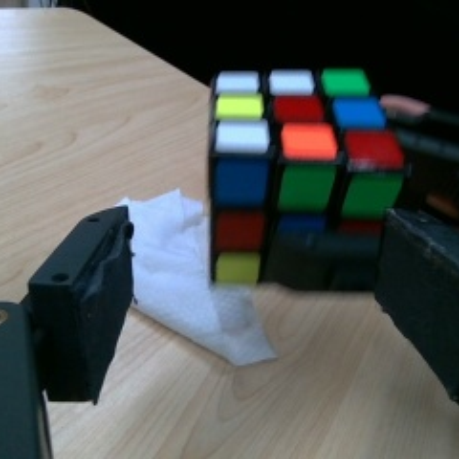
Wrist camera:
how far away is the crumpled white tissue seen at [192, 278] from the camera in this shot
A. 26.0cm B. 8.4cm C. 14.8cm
A. 26.0cm
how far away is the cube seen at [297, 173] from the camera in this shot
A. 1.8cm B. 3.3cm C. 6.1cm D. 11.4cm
D. 11.4cm
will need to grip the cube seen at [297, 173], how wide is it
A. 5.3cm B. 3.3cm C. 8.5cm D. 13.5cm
A. 5.3cm
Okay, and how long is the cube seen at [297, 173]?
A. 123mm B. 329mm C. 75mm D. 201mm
C. 75mm
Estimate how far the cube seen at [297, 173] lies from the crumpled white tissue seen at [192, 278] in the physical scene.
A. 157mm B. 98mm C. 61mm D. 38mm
A. 157mm
